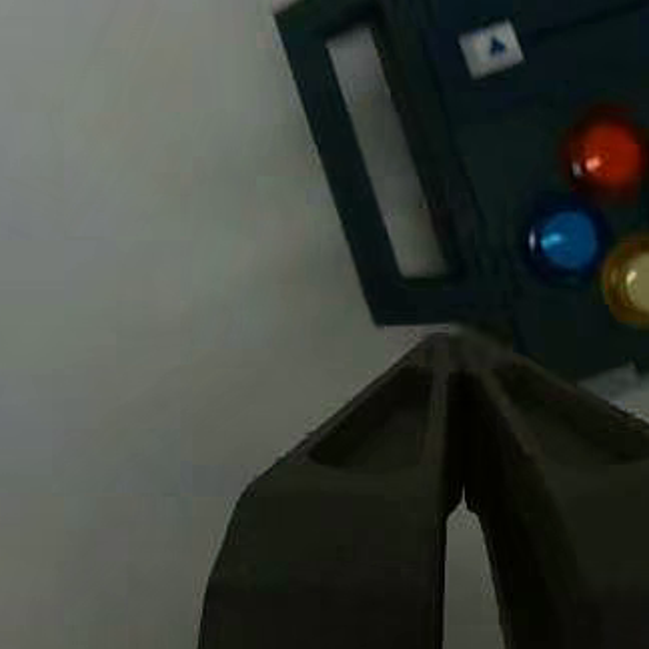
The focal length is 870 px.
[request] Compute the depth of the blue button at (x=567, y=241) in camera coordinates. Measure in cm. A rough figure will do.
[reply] 30cm
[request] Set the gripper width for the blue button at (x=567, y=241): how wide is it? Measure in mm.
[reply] 25mm
